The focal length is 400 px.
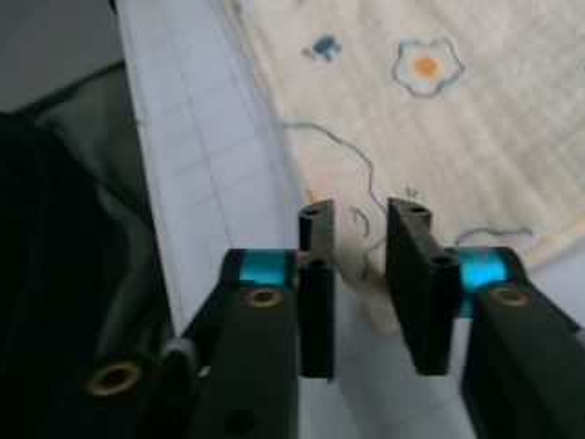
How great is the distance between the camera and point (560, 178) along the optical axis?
0.118 meters

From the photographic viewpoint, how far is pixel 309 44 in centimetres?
18.4

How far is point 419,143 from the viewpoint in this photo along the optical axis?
140 mm

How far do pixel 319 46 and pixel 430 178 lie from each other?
8.9 centimetres

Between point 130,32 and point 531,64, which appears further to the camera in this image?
point 130,32

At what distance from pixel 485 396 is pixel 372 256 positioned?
60mm

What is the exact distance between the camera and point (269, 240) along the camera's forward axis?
0.140 m

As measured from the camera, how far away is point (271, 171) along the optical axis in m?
0.155

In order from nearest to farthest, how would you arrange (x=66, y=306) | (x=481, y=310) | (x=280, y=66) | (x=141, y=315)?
(x=481, y=310) → (x=280, y=66) → (x=66, y=306) → (x=141, y=315)

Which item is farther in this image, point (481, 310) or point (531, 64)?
point (531, 64)

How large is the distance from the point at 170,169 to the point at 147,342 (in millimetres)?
126

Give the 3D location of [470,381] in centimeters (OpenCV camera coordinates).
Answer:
(3.1, 2.8, 6.8)

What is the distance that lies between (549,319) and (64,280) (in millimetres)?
243

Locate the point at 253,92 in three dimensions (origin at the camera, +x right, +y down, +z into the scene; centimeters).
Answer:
(-1.7, -5.7, 18.0)

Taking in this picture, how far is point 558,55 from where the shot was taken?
0.140m

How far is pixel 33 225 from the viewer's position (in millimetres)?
240

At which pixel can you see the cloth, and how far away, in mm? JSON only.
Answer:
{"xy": [498, 101], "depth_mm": 138}

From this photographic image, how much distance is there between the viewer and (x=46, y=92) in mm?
1279
